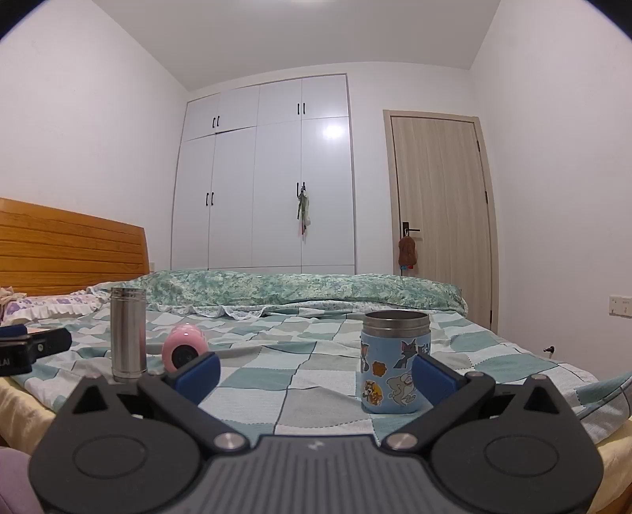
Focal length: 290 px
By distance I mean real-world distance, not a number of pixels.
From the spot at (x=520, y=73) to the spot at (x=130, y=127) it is 3.08 meters.
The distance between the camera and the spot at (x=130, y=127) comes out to 1.83 meters.
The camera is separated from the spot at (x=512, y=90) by 1.49 meters.
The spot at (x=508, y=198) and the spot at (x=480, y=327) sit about 1.90 meters from each other.
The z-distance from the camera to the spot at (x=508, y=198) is 1.94 meters.
